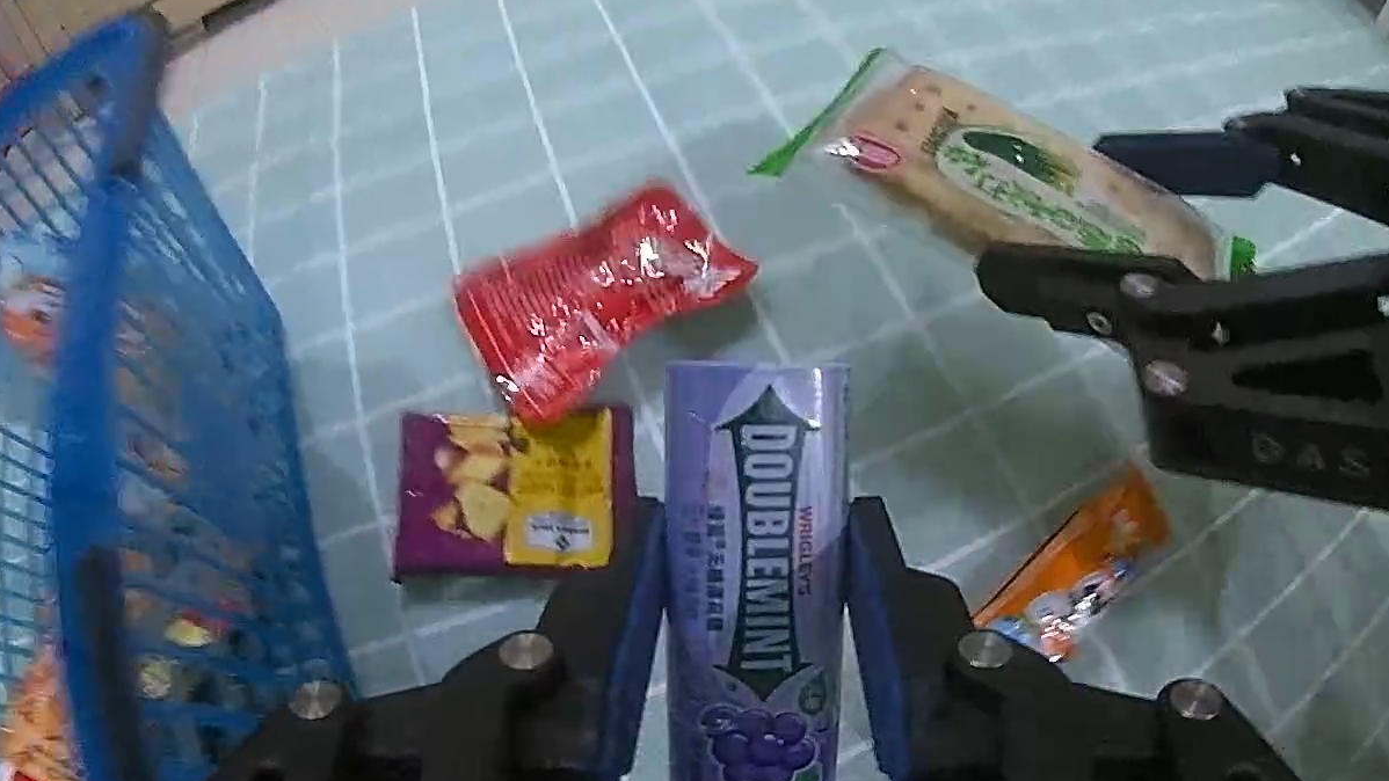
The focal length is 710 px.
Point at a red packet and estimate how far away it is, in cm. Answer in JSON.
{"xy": [548, 312], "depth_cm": 21.5}
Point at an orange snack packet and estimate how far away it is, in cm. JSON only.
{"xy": [1096, 553], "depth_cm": 18.8}
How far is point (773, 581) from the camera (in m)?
0.106
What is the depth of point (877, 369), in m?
0.221
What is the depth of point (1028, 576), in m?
0.185
